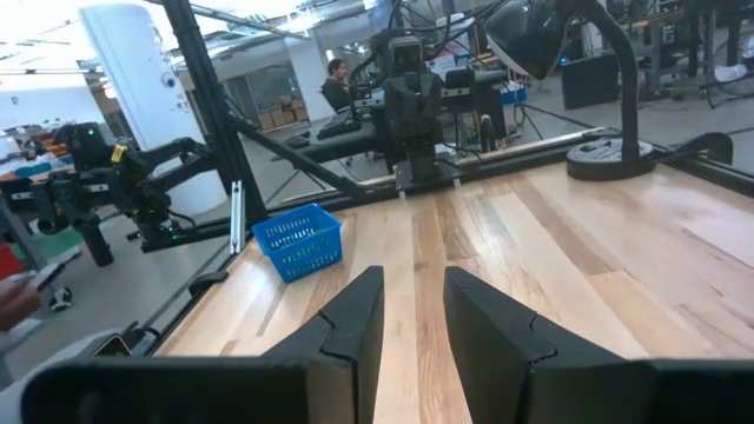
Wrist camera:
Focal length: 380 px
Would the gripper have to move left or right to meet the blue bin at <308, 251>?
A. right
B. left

B

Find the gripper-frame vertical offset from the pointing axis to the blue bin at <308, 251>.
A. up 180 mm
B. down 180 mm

B

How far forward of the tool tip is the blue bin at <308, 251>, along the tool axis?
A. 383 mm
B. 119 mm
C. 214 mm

A

